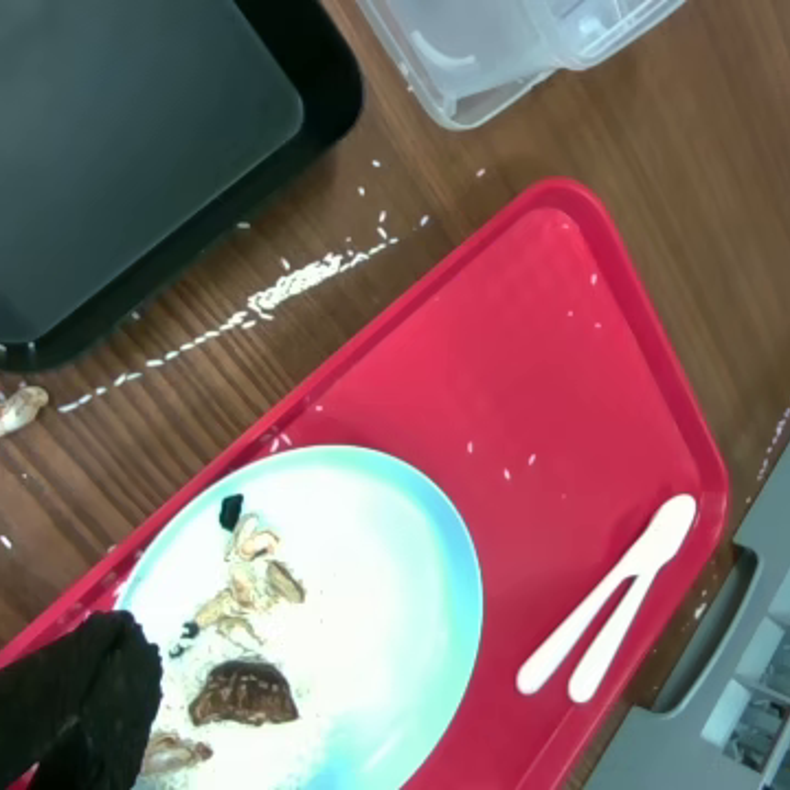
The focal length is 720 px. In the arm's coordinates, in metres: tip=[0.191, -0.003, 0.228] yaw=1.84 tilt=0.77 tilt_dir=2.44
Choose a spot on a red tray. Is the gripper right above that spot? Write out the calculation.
Red tray: at (508, 380)
Spot straight below the gripper: (116, 452)
Error right in the image ≈ 0.202 m
Error up in the image ≈ 0.026 m
Image right, in the arm's axes = (cos(yaw), sin(yaw)) = (cos(1.84), sin(1.84)) = (-0.266, 0.964)
Image up, in the arm's axes = (-sin(yaw), cos(yaw)) = (-0.964, -0.266)
Move = error right × image right + error up × image up = 0.202 × (-0.266, 0.964) + 0.026 × (-0.964, -0.266) = (-0.079, 0.188) m
Goal = tip + move = (0.191, -0.003) + (-0.079, 0.188) = (0.112, 0.185) m
Length of the move = √((-0.079)² + 0.188²) = 0.204 m
Lined up (within 0.02 m)? 0.204 ≥ 0.02, so no
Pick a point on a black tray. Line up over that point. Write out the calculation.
Black tray: at (29, 341)
Spot straight below the gripper: (116, 452)
Error right in the image ≈ -0.028 m
Error up in the image ≈ 0.044 m
Image right, in the arm's axes = (cos(yaw), sin(yaw)) = (cos(1.84), sin(1.84)) = (-0.266, 0.964)
Image up, in the arm's axes = (-sin(yaw), cos(yaw)) = (-0.964, -0.266)
Move = error right × image right + error up × image up = -0.028 × (-0.266, 0.964) + 0.044 × (-0.964, -0.266) = (-0.035, -0.039) m
Goal = tip + move = (0.191, -0.003) + (-0.035, -0.039) = (0.156, -0.042) m
Length of the move = √((-0.035)² + (-0.039)²) = 0.052 m
Lined up before the move (within 0.02 m)? 0.052 ≥ 0.02, so no
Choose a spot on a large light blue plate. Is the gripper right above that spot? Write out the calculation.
Large light blue plate: at (360, 516)
Spot straight below the gripper: (116, 452)
Error right in the image ≈ 0.105 m
Error up in the image ≈ -0.038 m
Image right, in the arm's axes = (cos(yaw), sin(yaw)) = (cos(1.84), sin(1.84)) = (-0.266, 0.964)
Image up, in the arm's axes = (-sin(yaw), cos(yaw)) = (-0.964, -0.266)
Move = error right × image right + error up × image up = 0.105 × (-0.266, 0.964) + (-0.038) × (-0.964, -0.266) = (0.009, 0.111) m
Goal = tip + move = (0.191, -0.003) + (0.009, 0.111) = (0.200, 0.108) m
Length of the move = √(0.009² + 0.111²) = 0.111 m
Lined up (within 0.02 m)? 0.111 ≥ 0.02, so no
